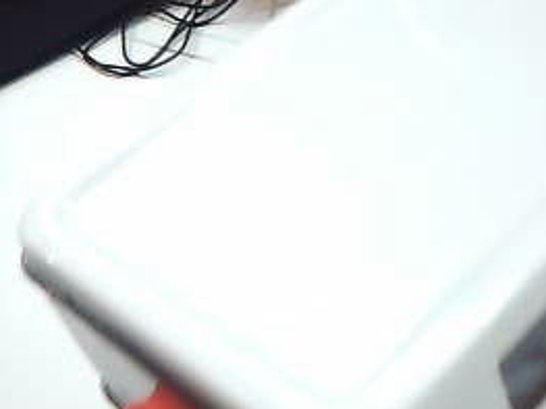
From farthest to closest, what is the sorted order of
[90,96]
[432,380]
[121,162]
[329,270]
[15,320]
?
[90,96]
[15,320]
[121,162]
[329,270]
[432,380]

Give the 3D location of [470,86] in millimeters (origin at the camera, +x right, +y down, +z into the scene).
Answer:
(48, -29, 229)

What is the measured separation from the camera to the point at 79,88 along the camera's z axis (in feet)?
2.203

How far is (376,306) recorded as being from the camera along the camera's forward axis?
181 mm

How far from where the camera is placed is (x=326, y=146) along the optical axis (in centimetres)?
22.9

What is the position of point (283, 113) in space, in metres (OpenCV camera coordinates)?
(0.003, -0.024, 0.247)

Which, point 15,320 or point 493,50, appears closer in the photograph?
point 493,50

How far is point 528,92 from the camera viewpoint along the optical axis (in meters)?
0.219

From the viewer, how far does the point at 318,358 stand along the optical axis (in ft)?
0.576

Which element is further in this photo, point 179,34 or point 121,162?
point 179,34

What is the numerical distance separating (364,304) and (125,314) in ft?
0.178

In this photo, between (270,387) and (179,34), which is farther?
(179,34)

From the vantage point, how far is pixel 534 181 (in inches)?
7.64

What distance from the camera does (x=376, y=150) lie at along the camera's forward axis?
0.221 metres

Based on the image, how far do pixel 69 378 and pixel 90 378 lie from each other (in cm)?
1.1

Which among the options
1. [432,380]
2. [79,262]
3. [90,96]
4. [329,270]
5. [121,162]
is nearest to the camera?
[432,380]

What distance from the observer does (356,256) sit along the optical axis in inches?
7.67

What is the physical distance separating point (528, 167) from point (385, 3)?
0.095 m

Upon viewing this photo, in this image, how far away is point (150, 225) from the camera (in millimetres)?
227

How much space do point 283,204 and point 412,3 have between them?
3.46 inches

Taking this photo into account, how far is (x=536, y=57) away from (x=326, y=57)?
6.0cm

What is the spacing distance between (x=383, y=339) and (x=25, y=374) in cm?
31.1

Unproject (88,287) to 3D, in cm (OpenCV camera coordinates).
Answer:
(-4.2, 1.9, 21.7)
